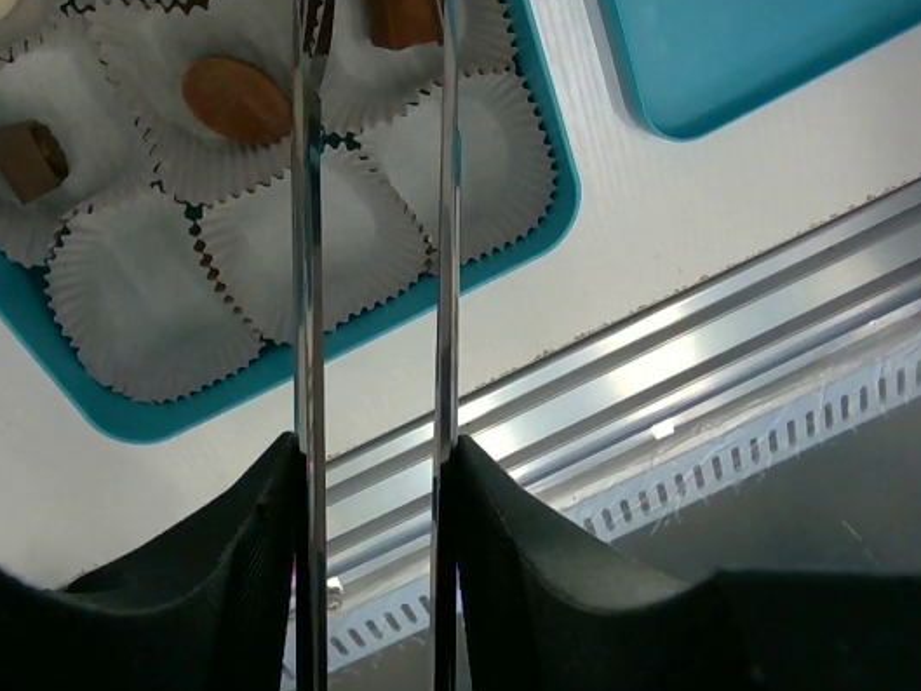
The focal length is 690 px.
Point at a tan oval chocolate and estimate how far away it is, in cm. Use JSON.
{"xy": [235, 96], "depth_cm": 22.6}
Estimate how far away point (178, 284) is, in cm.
25.4
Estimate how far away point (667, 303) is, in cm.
31.9
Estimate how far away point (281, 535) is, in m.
0.10
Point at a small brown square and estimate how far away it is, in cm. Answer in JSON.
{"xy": [25, 154], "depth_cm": 21.9}
